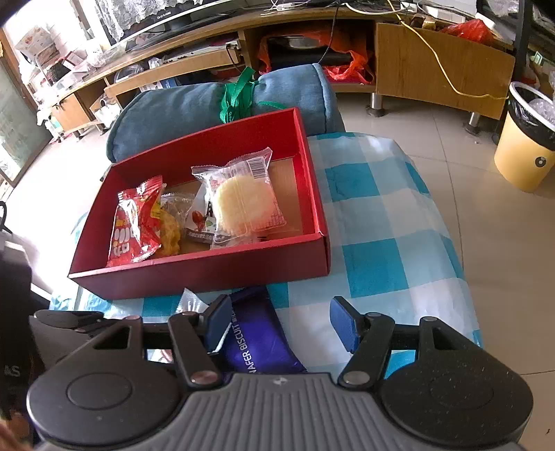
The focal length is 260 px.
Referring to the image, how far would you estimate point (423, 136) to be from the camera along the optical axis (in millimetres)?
719

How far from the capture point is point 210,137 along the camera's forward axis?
0.304 metres

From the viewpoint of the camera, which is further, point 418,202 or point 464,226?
point 464,226

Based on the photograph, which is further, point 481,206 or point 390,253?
point 481,206

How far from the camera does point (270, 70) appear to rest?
70.9cm

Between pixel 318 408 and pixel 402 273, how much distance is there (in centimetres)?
20.9

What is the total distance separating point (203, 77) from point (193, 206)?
3.095 ft

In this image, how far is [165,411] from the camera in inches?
1.65

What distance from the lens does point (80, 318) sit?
16.4cm

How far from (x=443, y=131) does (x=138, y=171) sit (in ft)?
3.019

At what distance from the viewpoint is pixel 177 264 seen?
204 millimetres

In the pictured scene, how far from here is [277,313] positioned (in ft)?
0.760

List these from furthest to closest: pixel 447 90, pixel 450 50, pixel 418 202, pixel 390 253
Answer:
pixel 447 90
pixel 450 50
pixel 418 202
pixel 390 253

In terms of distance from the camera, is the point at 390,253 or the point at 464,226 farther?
the point at 464,226

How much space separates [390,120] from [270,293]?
2.693ft

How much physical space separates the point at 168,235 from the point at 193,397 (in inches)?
9.57

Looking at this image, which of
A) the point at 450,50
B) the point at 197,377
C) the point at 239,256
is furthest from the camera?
the point at 450,50

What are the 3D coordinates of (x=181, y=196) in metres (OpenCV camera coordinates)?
(-0.115, -0.052, 0.285)

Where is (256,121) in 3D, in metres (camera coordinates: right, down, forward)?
(-0.029, -0.145, 0.291)

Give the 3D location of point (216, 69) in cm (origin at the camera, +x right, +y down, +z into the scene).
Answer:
(-25.8, -70.3, 86.7)

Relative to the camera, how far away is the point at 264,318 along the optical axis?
0.718 ft

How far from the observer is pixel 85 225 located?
0.260 meters

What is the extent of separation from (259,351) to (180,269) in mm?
96
